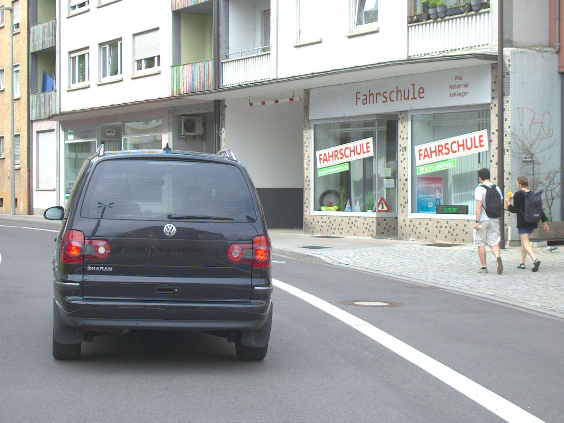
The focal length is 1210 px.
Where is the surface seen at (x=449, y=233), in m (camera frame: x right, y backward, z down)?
(3.70, -26.74, 0.49)

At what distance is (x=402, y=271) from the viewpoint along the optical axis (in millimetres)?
20613

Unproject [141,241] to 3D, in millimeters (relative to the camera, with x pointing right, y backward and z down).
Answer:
(-1022, -8784, 220)

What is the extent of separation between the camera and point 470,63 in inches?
1010

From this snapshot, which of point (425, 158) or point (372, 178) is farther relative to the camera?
point (372, 178)

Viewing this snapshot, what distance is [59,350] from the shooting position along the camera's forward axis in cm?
924

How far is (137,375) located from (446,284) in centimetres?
1011

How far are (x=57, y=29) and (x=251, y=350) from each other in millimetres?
40349

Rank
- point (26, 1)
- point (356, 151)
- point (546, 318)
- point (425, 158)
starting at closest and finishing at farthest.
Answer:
point (546, 318), point (425, 158), point (356, 151), point (26, 1)

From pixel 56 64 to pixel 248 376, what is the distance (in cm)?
4257

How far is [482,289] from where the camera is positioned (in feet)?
57.6

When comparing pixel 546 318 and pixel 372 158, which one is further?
pixel 372 158

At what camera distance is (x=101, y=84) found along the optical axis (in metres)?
44.4

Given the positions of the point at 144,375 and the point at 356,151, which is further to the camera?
the point at 356,151

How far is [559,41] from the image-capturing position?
25.4 metres

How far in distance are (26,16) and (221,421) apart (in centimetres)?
4674

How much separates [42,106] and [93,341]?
41658mm

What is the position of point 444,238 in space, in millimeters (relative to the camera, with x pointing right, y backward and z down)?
(3608, -26851, 584)

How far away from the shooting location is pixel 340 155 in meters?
30.5

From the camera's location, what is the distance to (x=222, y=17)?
38.5 metres

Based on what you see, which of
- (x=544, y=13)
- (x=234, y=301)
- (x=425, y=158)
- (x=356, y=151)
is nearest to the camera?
(x=234, y=301)

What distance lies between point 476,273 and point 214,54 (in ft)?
67.2

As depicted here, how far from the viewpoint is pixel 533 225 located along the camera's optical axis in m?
20.1
